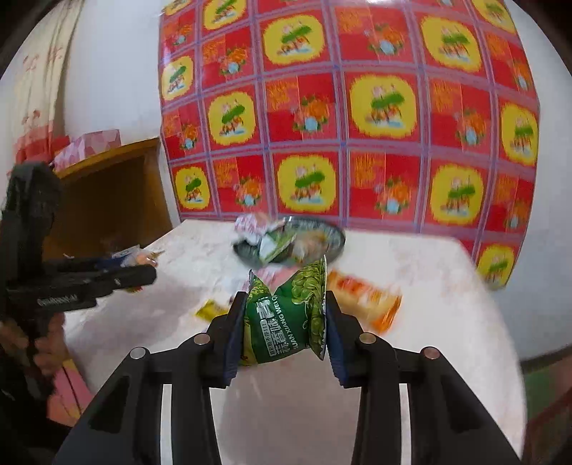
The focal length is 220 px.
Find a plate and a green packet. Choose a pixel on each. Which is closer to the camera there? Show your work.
Plate: pixel (247, 252), depth ≈ 32.2 cm
Green packet: pixel (286, 322), depth ≈ 9.4 cm
Comparison: 9.4 < 32.2
Closer: green packet
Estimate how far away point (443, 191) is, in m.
0.32
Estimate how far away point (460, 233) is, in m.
0.33
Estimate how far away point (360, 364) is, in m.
0.06
